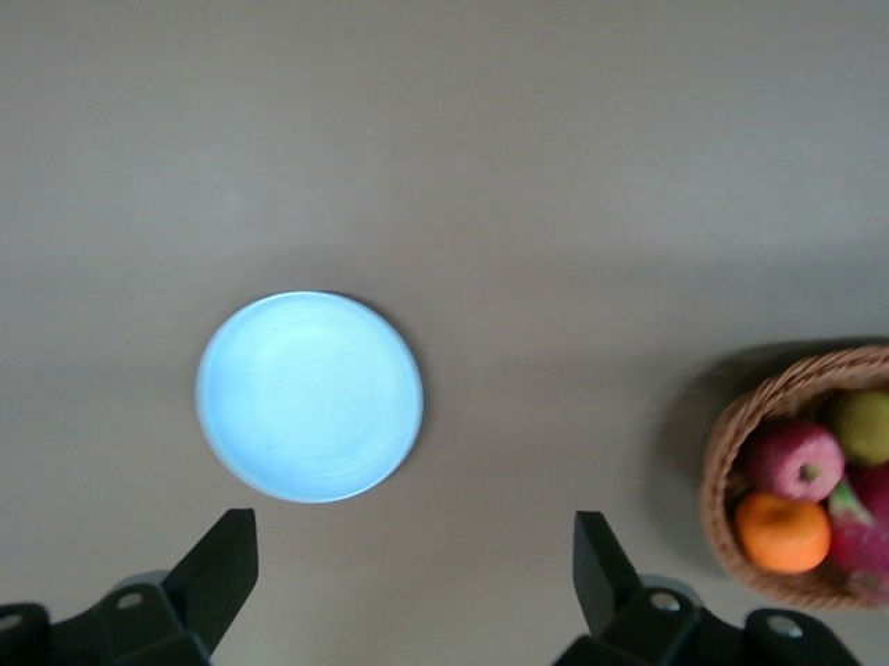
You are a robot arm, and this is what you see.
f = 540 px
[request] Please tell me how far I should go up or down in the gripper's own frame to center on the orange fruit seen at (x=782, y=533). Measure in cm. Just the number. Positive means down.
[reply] 13.1
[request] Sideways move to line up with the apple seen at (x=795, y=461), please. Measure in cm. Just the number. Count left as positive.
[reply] -29.0
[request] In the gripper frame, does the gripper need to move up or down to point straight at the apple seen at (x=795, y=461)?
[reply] down
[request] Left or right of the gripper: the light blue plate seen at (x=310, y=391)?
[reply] left
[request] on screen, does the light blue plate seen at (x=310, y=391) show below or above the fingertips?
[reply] above
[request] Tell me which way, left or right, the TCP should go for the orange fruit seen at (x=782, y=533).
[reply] right
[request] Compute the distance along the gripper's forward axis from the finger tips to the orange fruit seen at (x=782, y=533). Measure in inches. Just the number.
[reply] 11.3
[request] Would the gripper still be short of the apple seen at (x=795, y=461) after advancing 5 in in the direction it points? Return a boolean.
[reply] true
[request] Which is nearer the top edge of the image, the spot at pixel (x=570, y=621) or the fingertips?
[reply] the fingertips
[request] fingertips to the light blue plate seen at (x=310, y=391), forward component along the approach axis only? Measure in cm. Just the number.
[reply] 33.7
